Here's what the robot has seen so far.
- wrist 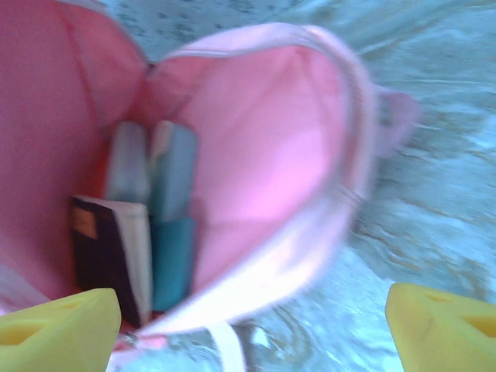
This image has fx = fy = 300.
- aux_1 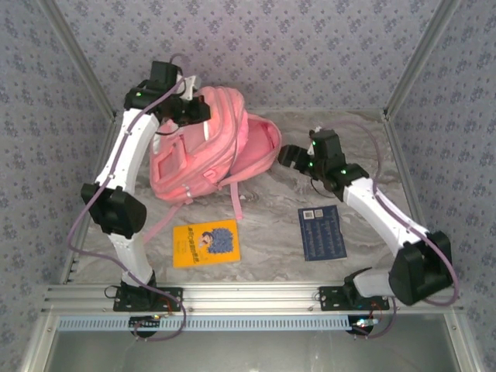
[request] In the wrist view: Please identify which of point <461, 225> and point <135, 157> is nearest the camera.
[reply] point <461, 225>
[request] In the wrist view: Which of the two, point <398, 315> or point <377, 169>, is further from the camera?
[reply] point <377, 169>
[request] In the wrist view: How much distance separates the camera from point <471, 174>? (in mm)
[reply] about 240 mm
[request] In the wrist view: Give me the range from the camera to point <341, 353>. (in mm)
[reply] about 263 mm
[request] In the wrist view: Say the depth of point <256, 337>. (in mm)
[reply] about 316 mm
